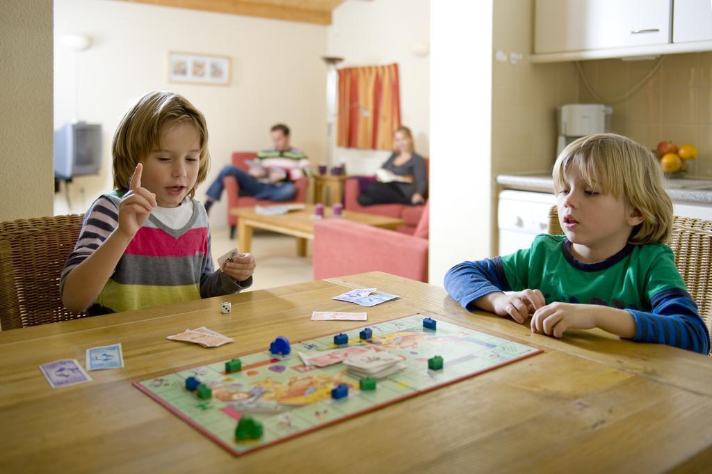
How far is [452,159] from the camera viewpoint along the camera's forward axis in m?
3.75

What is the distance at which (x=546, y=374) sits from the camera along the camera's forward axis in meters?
1.09

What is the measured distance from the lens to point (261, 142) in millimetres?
8594

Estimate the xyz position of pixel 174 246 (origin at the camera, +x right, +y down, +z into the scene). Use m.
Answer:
(-0.44, 0.02, 1.75)

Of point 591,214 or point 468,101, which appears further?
point 468,101

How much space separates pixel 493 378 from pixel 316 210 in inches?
180

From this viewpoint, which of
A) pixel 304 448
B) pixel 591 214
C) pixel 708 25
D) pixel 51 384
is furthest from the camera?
pixel 708 25

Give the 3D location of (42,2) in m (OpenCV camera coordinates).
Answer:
(-0.95, -0.71, 2.19)

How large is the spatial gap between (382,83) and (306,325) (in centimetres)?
686

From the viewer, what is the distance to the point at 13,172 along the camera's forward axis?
85.9 inches

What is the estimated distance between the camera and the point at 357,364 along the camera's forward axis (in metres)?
1.07

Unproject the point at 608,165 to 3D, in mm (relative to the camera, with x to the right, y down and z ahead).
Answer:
(518, -147, 1481)

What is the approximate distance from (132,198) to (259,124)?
735 centimetres

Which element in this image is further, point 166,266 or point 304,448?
point 166,266

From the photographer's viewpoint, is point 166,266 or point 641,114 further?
point 641,114

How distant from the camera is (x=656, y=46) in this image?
310 centimetres

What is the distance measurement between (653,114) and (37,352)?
3179 mm

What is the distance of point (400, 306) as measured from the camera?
4.91 feet

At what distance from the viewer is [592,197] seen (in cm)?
150

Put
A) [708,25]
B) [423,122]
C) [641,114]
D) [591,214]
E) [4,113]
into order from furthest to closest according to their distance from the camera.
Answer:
1. [423,122]
2. [641,114]
3. [708,25]
4. [4,113]
5. [591,214]

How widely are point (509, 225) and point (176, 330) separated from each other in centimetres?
243

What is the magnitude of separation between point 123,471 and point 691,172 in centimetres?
322

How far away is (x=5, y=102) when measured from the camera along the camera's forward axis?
7.06 feet
